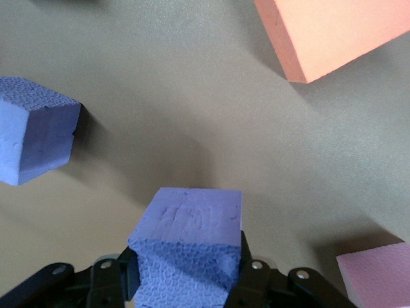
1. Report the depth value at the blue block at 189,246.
4.8 in
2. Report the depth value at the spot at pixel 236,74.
7.5 in
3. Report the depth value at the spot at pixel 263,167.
8.3 in
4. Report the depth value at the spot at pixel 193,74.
7.7 in
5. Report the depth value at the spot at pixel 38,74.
8.3 in
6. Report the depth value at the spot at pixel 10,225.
10.4 in
